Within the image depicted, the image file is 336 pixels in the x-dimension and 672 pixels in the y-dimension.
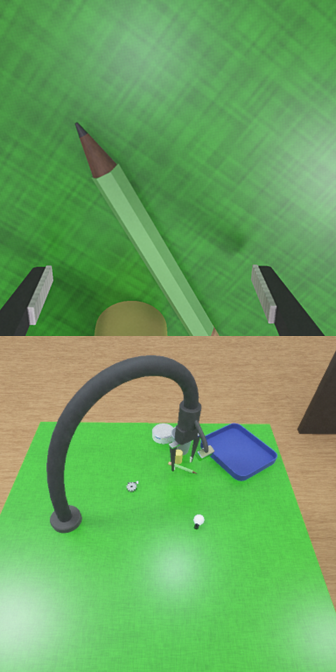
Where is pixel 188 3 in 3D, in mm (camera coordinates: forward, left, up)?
(118, -6, 51)

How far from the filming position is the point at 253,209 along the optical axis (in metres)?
0.15

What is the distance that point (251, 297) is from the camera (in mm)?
161

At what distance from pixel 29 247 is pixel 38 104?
56 mm

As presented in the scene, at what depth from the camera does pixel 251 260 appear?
154 mm

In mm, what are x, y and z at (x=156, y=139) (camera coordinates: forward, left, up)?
(133, 4, 10)

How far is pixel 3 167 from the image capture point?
0.438 ft

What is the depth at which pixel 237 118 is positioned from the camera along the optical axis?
0.13 metres

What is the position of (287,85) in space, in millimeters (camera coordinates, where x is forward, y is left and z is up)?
(129, -40, 27)

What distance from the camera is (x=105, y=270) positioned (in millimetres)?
151

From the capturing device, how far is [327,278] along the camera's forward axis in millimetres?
160

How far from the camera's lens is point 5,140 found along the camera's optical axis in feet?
0.43

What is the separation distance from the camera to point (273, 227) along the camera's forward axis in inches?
5.87
